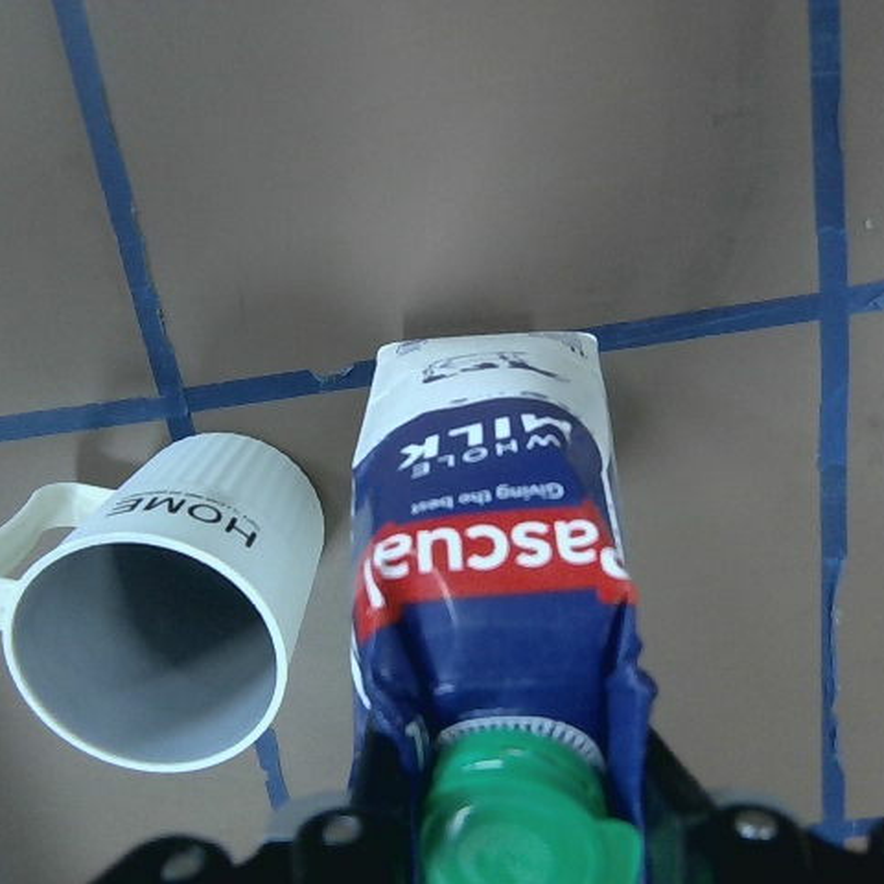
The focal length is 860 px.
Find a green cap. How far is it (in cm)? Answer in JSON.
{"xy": [516, 814], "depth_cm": 12.4}
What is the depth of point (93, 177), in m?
0.298
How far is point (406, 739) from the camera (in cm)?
13.3
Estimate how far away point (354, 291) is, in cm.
30.9
